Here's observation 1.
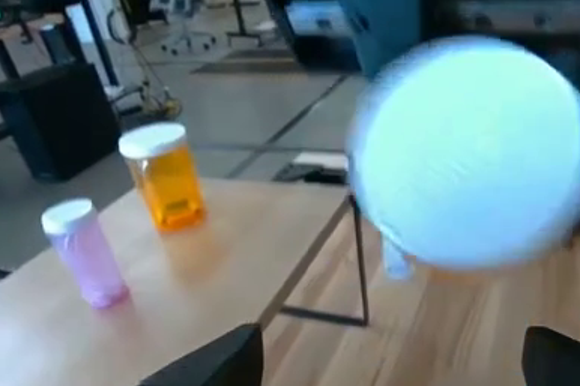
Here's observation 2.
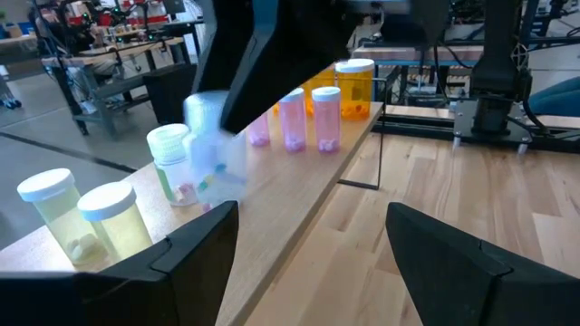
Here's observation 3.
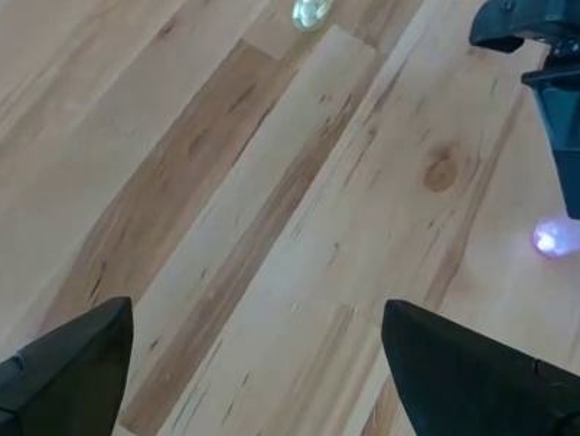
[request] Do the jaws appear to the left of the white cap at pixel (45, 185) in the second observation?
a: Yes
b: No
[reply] b
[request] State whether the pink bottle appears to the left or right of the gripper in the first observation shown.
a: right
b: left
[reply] b
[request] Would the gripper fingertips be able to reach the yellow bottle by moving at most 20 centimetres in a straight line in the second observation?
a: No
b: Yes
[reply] a
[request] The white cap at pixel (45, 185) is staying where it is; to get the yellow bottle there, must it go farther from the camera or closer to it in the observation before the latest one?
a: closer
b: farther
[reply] a
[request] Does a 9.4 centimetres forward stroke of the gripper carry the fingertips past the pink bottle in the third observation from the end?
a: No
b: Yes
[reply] a
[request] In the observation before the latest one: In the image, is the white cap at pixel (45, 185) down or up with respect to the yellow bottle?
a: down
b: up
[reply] a
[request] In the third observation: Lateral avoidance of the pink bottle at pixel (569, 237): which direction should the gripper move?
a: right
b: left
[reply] b
